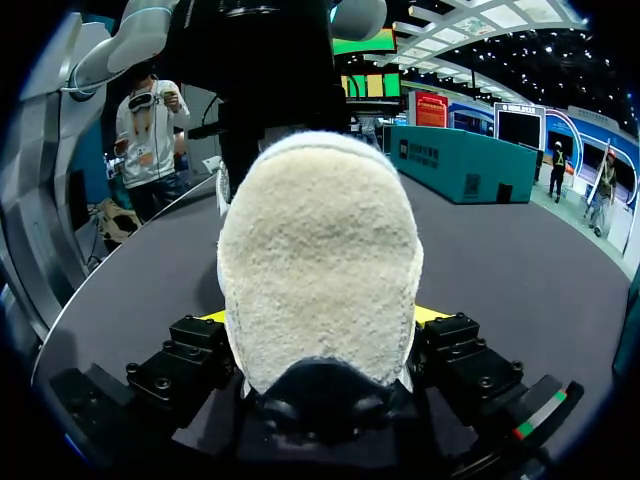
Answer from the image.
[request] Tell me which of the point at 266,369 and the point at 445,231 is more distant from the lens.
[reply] The point at 445,231
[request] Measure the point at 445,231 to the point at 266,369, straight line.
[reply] ~27.2cm
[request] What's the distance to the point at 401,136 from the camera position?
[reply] ~54.1cm
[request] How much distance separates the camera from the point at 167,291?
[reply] ~16.5cm
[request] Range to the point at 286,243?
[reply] ~5.8cm
